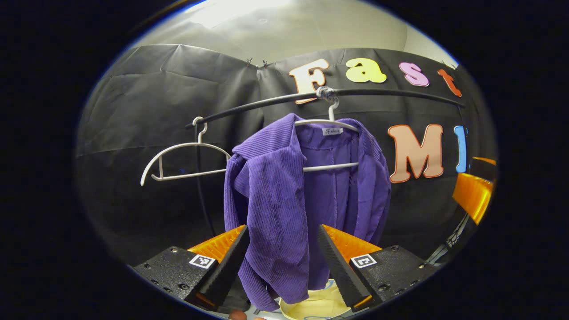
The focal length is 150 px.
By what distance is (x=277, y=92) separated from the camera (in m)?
0.843

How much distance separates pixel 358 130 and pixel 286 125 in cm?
16.2

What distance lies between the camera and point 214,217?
52.3 centimetres

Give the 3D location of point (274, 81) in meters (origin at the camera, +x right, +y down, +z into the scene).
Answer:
(-0.074, -0.662, 0.866)

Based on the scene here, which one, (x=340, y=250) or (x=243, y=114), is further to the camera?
(x=243, y=114)

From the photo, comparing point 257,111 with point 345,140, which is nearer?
point 345,140

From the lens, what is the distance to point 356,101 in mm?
571

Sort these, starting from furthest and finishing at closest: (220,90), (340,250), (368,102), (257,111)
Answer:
1. (257,111)
2. (220,90)
3. (368,102)
4. (340,250)

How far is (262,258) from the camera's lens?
0.494ft

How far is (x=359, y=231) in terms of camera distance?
0.783ft

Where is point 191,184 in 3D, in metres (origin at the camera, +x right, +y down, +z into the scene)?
(-0.366, 0.098, 0.471)

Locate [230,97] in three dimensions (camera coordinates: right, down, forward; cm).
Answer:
(-30.2, -41.8, 67.8)

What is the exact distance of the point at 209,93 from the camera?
0.559 metres

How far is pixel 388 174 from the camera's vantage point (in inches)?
11.29

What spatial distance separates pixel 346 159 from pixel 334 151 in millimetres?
32

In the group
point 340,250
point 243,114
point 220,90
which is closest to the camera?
point 340,250

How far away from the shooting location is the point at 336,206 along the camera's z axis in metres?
0.261

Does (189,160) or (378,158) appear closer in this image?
(378,158)

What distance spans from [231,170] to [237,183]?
0.021 meters

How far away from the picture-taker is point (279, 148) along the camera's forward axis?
0.634ft

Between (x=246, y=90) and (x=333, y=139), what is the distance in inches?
31.42

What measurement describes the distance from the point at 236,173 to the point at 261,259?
0.466 ft

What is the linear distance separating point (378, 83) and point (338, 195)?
2.254 ft
